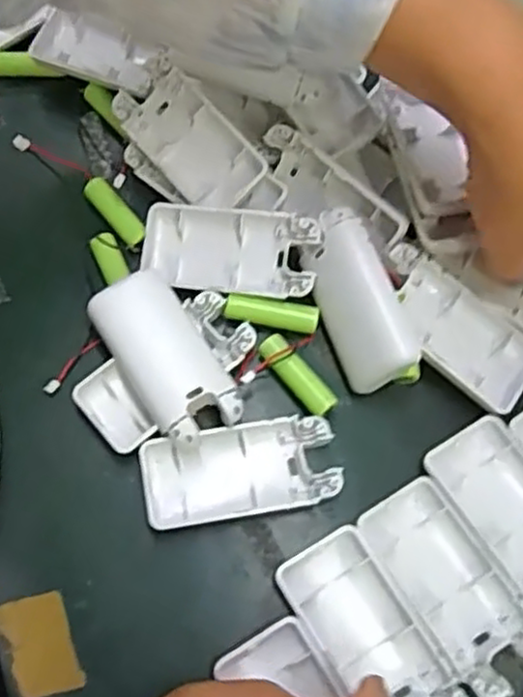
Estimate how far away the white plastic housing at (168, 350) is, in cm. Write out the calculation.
Endpoints: (106, 288), (195, 435)
True span: about 8.9 cm
Span in the image = sqrt((195 - 106)^2 + (435 - 288)^2) = 172 px
Focal length: about 710 px
Depth = focal length * true span / span in the image = 710 * 8.9 / 172 = 36.7 cm
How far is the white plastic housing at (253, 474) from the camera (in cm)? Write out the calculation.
Endpoints: (143, 498), (340, 467)
True span: about 10.0 cm
Span in the image = sqrt((340 - 143)^2 + (498 - 467)^2) = 199 px
Depth = focal length * true span / span in the image = 710 * 10.0 / 199 = 35.7 cm
